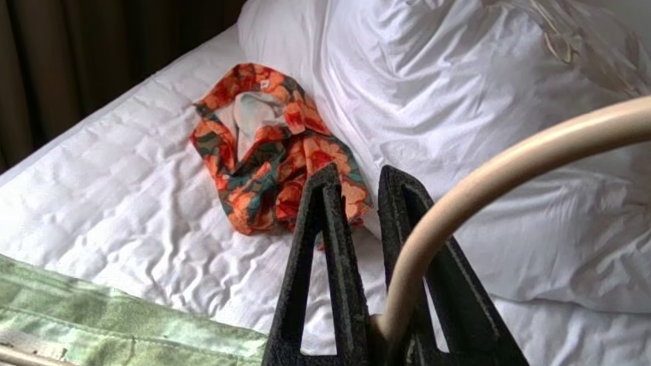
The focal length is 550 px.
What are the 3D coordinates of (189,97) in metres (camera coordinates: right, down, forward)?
(-0.289, -0.180, 1.167)

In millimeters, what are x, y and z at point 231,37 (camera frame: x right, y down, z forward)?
(-229, -352, 1339)

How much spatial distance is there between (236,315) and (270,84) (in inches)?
18.40

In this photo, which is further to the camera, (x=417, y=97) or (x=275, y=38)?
(x=275, y=38)

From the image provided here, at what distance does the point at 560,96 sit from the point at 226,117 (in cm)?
60.8

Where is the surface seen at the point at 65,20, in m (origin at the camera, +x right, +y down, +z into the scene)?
(-0.773, -0.483, 1.636)

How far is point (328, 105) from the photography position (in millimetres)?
1040

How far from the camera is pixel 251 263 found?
90.1 centimetres

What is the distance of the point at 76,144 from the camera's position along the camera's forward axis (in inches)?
39.80

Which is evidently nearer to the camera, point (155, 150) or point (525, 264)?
point (525, 264)

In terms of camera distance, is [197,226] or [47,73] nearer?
[197,226]

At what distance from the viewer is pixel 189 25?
213.9 centimetres

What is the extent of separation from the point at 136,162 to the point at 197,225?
0.599 ft

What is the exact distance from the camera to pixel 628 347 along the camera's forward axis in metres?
0.903

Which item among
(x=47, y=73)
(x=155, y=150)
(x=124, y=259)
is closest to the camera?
(x=124, y=259)

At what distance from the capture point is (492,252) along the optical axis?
893 mm

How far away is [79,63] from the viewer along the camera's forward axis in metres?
1.757

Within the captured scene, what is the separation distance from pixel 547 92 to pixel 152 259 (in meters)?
0.675

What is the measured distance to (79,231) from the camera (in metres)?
0.873

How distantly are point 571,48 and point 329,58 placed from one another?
1.394 feet

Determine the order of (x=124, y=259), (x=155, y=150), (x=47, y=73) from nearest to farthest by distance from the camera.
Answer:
(x=124, y=259)
(x=155, y=150)
(x=47, y=73)

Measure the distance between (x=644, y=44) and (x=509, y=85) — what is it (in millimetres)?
551

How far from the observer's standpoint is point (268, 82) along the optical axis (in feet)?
3.562
